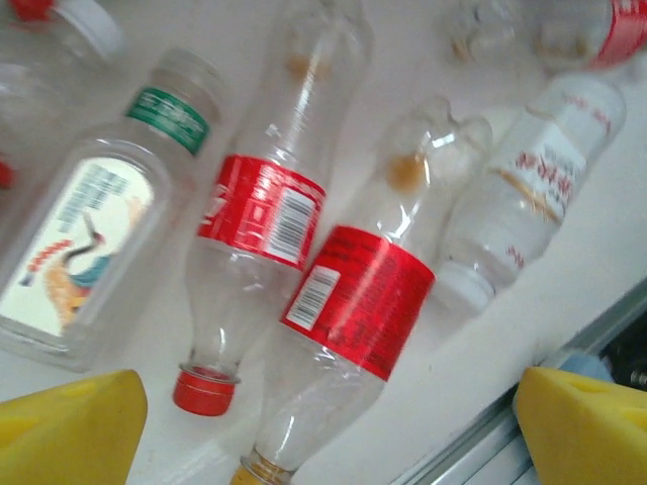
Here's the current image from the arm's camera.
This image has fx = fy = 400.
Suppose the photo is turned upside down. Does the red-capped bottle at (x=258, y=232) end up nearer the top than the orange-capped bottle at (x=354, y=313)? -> No.
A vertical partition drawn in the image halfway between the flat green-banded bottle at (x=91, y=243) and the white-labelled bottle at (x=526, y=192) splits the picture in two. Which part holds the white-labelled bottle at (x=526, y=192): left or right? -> Right.
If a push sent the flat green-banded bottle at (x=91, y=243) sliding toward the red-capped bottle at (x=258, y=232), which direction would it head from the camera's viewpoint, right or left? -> Right.
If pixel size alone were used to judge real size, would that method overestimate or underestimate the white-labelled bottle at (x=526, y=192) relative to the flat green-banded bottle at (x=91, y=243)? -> Underestimate.
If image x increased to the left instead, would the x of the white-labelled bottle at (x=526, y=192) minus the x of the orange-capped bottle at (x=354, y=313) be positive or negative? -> Negative.
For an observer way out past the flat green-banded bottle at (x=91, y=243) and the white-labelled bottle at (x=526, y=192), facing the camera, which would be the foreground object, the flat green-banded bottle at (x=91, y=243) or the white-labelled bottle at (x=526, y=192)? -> The white-labelled bottle.
